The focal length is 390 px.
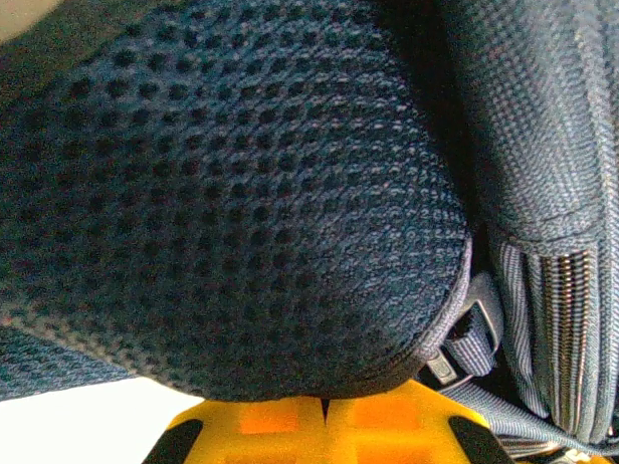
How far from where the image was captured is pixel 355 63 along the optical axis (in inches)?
2.43

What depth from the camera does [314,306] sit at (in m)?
0.06

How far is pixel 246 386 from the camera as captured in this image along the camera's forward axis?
6.4cm

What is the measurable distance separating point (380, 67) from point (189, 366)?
5.7 cm

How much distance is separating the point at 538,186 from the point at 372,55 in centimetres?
3.4

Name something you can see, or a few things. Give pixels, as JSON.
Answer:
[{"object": "padded mesh strap", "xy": [223, 211]}]

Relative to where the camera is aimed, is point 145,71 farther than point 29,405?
No

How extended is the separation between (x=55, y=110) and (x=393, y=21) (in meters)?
0.05

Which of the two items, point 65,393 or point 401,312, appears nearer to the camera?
point 401,312

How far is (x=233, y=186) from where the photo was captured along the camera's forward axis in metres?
0.06

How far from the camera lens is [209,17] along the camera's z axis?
0.06m

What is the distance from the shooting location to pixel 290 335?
0.06 metres

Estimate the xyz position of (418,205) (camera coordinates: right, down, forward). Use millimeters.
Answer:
(19, -5, 66)

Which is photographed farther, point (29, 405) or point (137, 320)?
point (29, 405)

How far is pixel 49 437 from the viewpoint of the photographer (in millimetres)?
127

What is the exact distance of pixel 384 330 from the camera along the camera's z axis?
0.215ft

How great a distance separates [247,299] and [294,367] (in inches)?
0.55

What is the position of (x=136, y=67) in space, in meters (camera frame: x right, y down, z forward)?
(-0.023, -0.022, 0.052)
